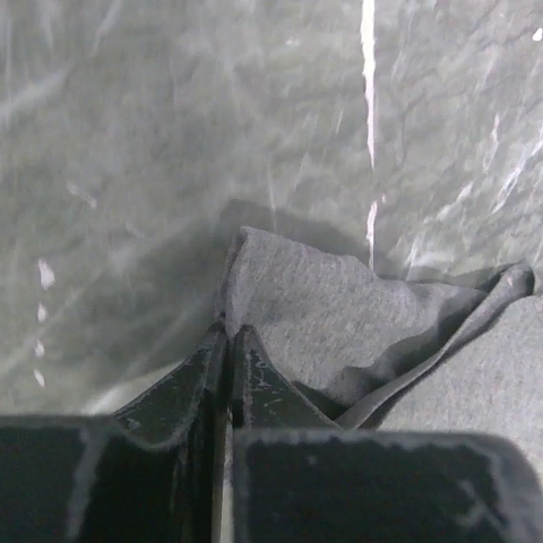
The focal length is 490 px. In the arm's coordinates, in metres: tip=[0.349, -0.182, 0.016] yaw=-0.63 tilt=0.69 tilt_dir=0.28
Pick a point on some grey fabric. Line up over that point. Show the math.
Grey fabric: at (410, 355)
Going straight down, the gripper lands at: (228, 325)
Gap right in the picture: about 0.078 m
Gap up in the picture: about -0.030 m
Picture right, in the arm's axes = (cos(yaw), sin(yaw)) = (cos(-0.63), sin(-0.63)) = (0.808, -0.589)
Picture up, in the arm's axes = (-sin(yaw), cos(yaw)) = (0.589, 0.808)
Move = gap right * picture right + gap up * picture up = 0.078 * (0.808, -0.589) + (-0.030) * (0.589, 0.808) = (0.045, -0.070) m
Goal = tip + move = (0.349, -0.182) + (0.045, -0.070) = (0.394, -0.252) m
Length of the move = sqrt(0.045^2 + (-0.070)^2) = 0.083 m
Lined up before the move (within 0.02 m)? 0.083 >= 0.02, so no
